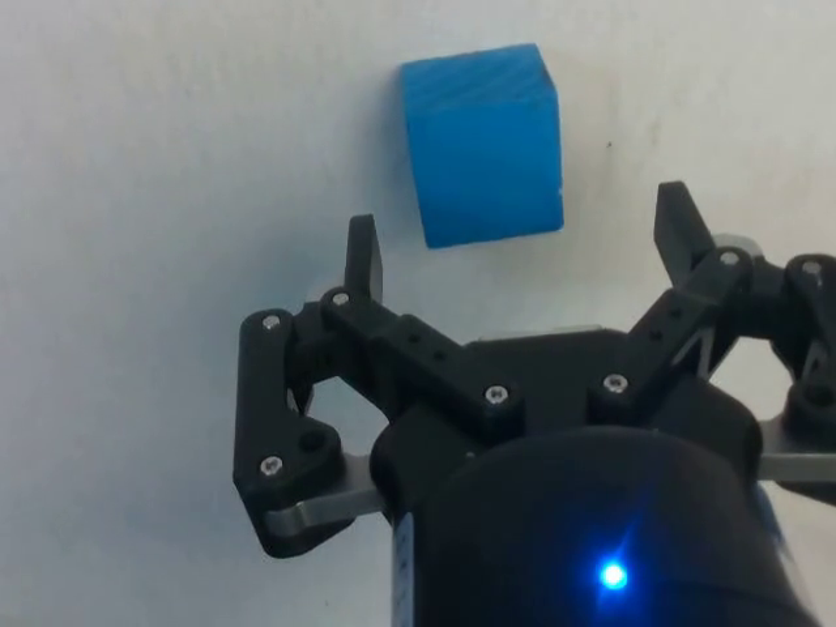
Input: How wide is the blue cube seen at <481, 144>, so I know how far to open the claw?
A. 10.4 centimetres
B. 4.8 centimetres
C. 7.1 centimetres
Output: B
